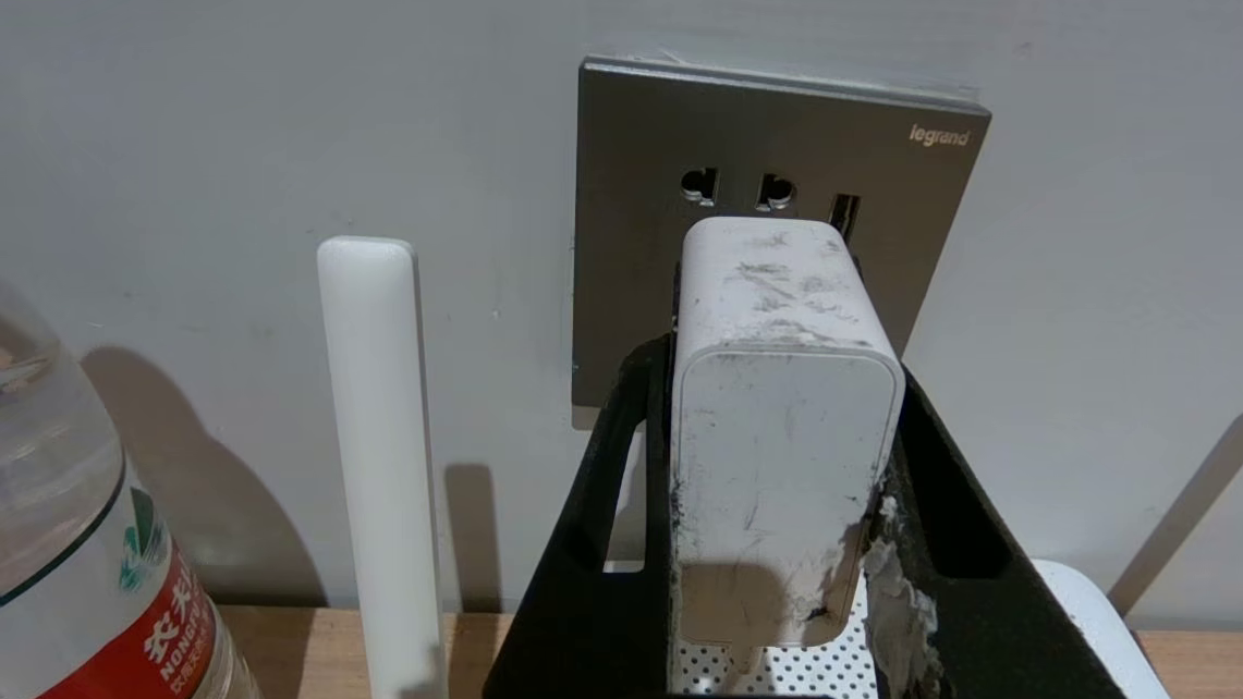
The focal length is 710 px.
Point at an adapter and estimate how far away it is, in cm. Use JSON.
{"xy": [782, 427], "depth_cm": 9.3}
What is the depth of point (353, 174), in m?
0.16
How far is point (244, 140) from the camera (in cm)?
15.4
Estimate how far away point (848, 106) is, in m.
0.14
